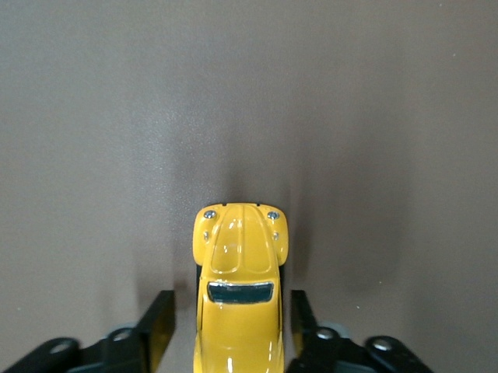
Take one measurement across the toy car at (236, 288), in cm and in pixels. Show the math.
True size: about 3.7 cm
Opposite edges: (198, 288), (280, 288)
Size in the image = 280 - 198 = 82 px
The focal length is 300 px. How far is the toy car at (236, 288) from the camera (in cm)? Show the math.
Depth = focal length * true size / size in the image = 300 * 3.7 / 82 = 13.5 cm
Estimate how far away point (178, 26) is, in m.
0.16
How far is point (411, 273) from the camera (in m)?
0.17
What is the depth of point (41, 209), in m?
0.16
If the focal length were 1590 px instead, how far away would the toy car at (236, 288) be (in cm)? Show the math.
Depth = focal length * true size / size in the image = 1590 * 3.7 / 82 = 71.7 cm
